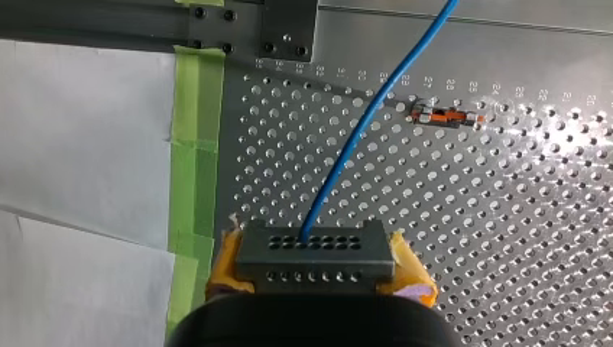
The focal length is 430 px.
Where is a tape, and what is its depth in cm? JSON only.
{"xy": [195, 109], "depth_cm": 43.9}
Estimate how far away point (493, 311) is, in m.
0.432
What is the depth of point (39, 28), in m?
0.457
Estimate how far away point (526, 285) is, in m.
0.422
